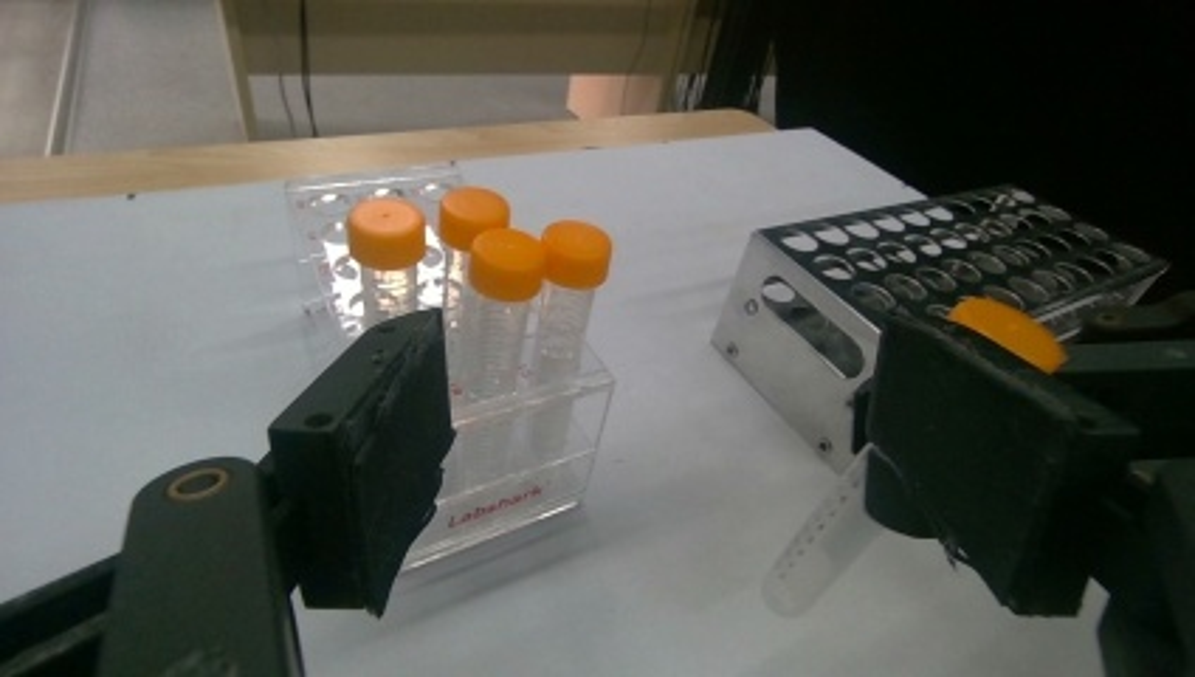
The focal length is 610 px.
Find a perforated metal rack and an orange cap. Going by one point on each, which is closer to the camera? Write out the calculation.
Perforated metal rack: pixel (849, 269), depth ≈ 28.6 cm
Orange cap: pixel (387, 244), depth ≈ 16.2 cm
Compare the depths: 16.2 < 28.6
Closer to the camera: orange cap
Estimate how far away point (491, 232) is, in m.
0.169
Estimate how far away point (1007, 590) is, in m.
0.071
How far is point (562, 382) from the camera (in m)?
0.201
